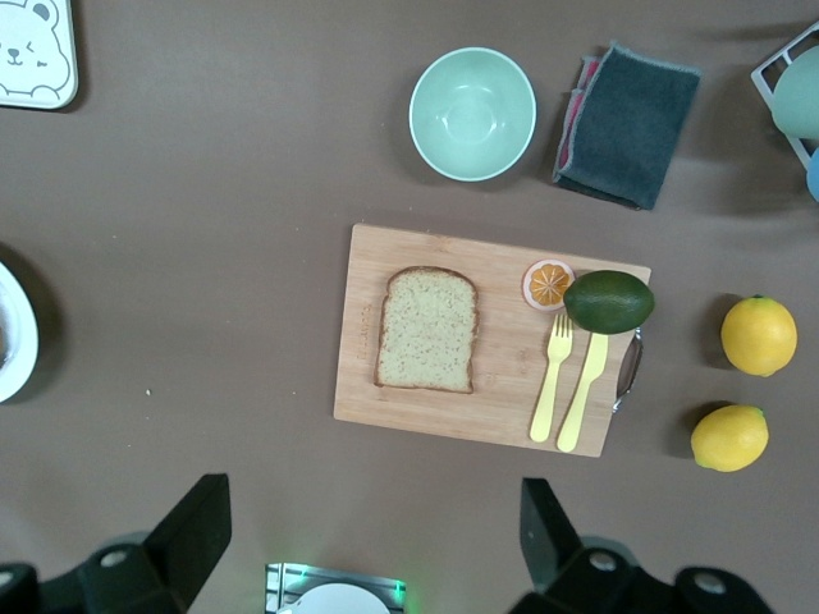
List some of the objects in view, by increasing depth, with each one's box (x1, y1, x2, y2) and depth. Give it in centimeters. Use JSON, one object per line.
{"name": "white dish rack", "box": [751, 22, 819, 169], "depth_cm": 48.7}
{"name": "green avocado", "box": [563, 270, 655, 335], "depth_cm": 48.8}
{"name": "dark teal cloth", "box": [554, 43, 701, 210], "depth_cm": 49.9}
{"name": "mint green bowl", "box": [410, 47, 536, 182], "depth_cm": 50.4}
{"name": "yellow lemon", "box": [720, 295, 797, 377], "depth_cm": 51.2}
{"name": "white bear tray", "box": [0, 0, 78, 109], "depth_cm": 52.0}
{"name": "yellow lemon", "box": [691, 404, 769, 472], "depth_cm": 54.2}
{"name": "orange slice", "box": [522, 260, 575, 311], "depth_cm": 54.2}
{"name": "yellow fork", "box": [530, 313, 572, 443], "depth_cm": 55.4}
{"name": "yellow knife", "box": [557, 334, 608, 453], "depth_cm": 56.1}
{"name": "bread slice", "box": [375, 266, 479, 394], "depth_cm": 56.9}
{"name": "wooden cutting board", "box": [334, 224, 650, 457], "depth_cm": 57.3}
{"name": "white plate", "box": [0, 264, 38, 402], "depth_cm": 58.5}

